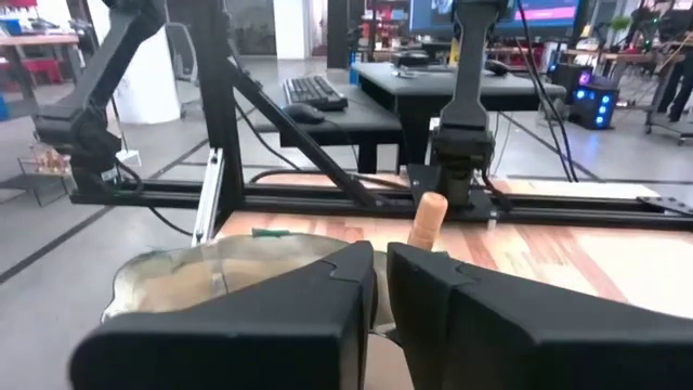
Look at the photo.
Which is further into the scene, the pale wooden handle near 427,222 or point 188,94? point 188,94
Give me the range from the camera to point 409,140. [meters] 0.909 meters
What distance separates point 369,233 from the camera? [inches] 20.9 inches
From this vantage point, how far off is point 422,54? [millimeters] 1247 millimeters
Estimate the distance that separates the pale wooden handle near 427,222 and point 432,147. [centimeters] 33.3 centimeters
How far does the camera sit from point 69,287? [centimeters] 163.6 centimeters
